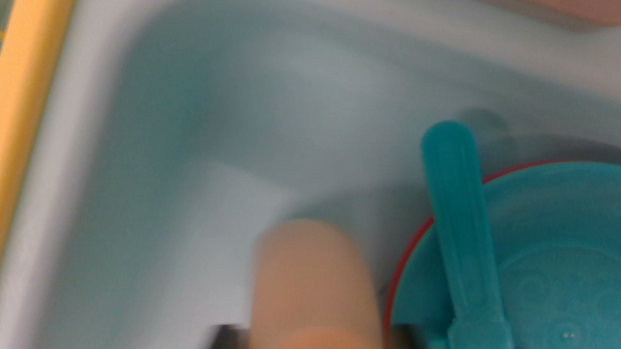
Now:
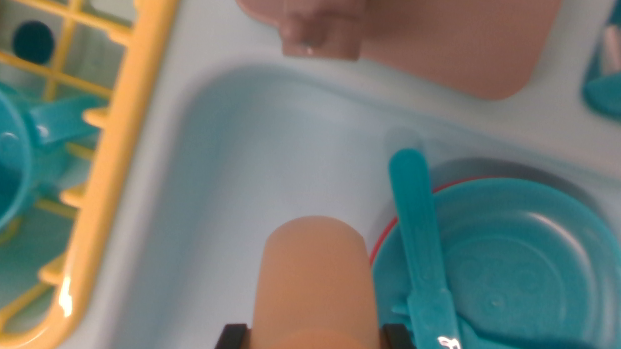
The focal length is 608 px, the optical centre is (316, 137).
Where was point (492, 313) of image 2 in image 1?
[563, 348]
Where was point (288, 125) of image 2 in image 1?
[283, 92]
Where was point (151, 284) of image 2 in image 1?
[88, 312]
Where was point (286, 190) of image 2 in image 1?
[281, 180]
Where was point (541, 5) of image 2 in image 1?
out of view
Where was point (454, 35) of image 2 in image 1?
out of view
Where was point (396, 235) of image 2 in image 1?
[431, 241]
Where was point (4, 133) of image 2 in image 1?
out of view
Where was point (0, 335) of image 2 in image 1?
out of view
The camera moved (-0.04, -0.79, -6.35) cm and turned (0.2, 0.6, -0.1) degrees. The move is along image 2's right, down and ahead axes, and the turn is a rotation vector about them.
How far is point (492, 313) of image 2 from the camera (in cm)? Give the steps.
Same point in image 1: (563, 348)
Lens distortion: small
With the camera's turn undone = (563, 348) rotated by (-0.2, -0.6, 0.1) degrees = (556, 350)
Disparity in x = 556 - 492 = 64 px
Pixels from centre = 556 - 316 = 240 px
Depth = (focal length × move right - pixels from centre × move ahead) / disparity = (608 × (-0.04) - 240 × (-6.35)) / 64 = (-24.32 - (-1524)) / 64 = 1499.68 / 64 = 23.4 cm
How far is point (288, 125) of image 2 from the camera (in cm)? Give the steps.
Same point in image 1: (283, 92)
Lens distortion: small
With the camera's turn undone = (283, 92) rotated by (-0.2, -0.6, 0.1) degrees = (277, 94)
Disparity in y = 94 - 125 = -31 px
Pixels from centre = 94 - 137 = -43 px
Depth = (focal length × move down - pixels from centre × move ahead) / disparity = (608 × (-0.79) - (-43) × (-6.35)) / (-31) = (-480.32 - 273.05) / (-31) = -753.37 / (-31) = 24.3 cm
